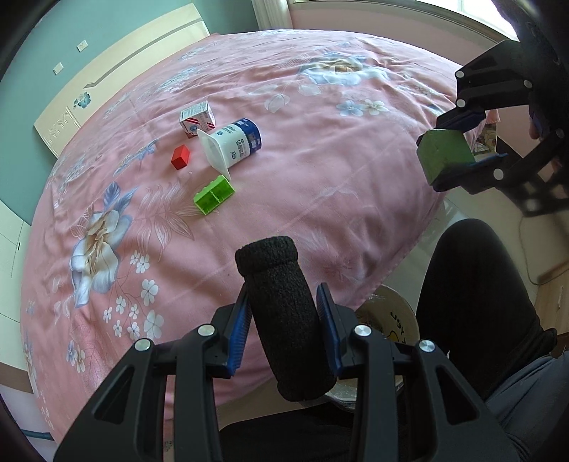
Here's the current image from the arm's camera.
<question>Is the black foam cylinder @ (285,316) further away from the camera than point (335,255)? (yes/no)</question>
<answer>no</answer>
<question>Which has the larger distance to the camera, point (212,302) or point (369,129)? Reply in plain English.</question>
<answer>I think point (369,129).</answer>
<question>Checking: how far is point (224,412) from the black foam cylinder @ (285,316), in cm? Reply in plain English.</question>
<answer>That's roughly 82 centimeters.</answer>
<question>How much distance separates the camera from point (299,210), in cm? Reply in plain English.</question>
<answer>About 21 centimeters.</answer>
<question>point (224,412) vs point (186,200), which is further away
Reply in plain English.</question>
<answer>Farther: point (224,412)</answer>
